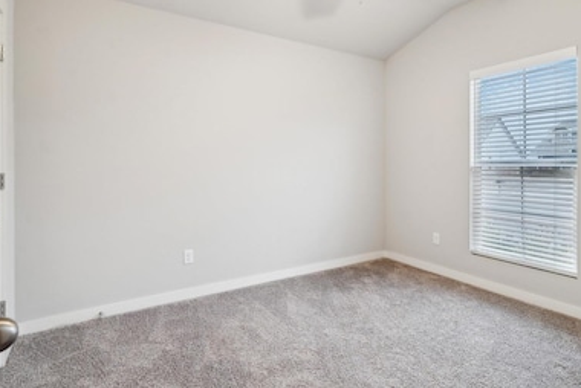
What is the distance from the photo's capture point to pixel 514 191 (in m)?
3.09

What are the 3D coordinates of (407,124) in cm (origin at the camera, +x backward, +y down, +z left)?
(-400, -79, -133)

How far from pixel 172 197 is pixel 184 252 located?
480 mm

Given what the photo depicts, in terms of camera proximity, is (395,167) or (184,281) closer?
(184,281)

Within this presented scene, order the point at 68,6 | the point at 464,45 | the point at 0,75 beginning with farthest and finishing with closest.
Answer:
the point at 464,45 > the point at 68,6 > the point at 0,75

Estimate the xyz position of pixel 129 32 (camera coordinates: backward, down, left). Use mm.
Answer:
(-2927, -1286, 1252)

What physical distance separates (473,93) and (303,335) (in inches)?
101

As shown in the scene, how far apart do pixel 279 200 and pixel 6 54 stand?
7.63ft

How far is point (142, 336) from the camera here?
2.69m

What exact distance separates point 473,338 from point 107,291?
265 cm

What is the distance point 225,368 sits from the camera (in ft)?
7.45

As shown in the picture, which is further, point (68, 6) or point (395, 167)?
point (395, 167)

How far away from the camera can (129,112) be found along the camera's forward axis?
299cm

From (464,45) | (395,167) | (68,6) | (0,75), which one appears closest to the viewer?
(0,75)

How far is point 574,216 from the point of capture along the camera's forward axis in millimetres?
2683

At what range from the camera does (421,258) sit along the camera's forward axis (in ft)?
13.1

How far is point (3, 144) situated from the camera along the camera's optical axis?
7.74 ft

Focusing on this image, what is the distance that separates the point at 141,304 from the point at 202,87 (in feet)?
6.03

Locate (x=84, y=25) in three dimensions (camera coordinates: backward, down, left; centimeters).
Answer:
(-278, -127, 151)

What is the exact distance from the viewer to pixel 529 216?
118 inches

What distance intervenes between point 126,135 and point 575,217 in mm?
3502

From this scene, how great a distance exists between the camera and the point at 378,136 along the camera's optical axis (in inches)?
169

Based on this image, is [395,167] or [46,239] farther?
[395,167]
